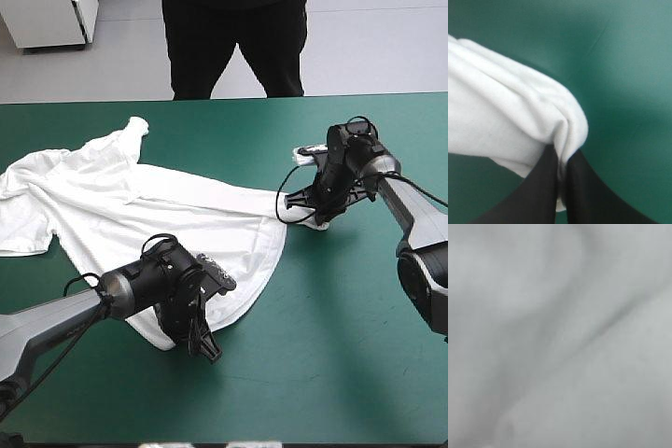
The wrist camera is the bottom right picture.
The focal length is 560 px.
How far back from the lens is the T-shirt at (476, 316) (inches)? 4
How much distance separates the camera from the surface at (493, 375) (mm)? 109
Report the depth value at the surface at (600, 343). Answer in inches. 4
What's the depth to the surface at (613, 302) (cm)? 10
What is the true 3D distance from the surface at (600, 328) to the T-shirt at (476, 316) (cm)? 2
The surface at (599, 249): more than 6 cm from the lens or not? yes
